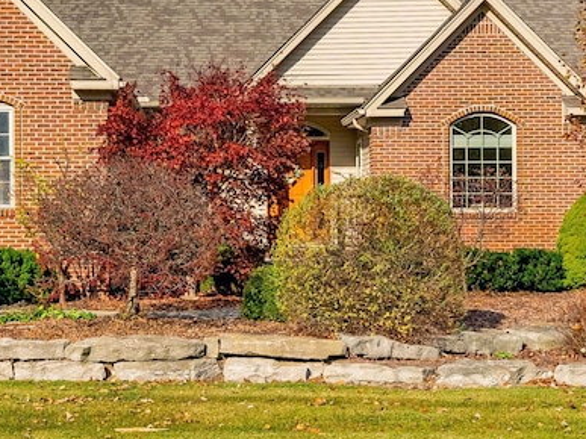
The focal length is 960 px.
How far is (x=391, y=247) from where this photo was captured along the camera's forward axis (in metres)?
10.4

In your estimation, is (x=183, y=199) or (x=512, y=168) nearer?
(x=183, y=199)

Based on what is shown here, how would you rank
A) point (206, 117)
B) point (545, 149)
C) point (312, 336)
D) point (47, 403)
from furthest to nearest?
point (545, 149)
point (206, 117)
point (312, 336)
point (47, 403)

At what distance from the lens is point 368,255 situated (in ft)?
34.2

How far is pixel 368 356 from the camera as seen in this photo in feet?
32.5

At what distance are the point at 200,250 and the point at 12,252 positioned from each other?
4950 mm

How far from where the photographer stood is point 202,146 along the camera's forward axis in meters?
13.5

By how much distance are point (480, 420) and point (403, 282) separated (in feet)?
8.72

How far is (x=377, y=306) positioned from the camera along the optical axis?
10.3 metres

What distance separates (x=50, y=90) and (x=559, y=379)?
10108 mm

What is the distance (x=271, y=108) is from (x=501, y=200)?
5707mm

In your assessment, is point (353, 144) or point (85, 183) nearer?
point (85, 183)

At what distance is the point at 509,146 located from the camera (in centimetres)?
1755

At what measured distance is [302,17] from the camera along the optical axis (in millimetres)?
21442

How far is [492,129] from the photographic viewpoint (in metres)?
17.6

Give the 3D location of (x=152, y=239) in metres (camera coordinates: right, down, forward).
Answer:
(-1.60, 0.23, 10.77)

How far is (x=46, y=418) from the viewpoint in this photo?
7774mm

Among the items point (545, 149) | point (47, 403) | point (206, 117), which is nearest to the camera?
point (47, 403)

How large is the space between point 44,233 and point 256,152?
360 centimetres

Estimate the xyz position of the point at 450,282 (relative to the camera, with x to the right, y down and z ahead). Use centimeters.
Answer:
(170, 69, 1059)

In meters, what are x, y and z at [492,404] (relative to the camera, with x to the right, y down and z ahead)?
(1.73, 1.62, 8.50)

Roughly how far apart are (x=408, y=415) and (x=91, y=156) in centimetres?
936

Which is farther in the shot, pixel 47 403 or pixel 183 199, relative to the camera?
pixel 183 199
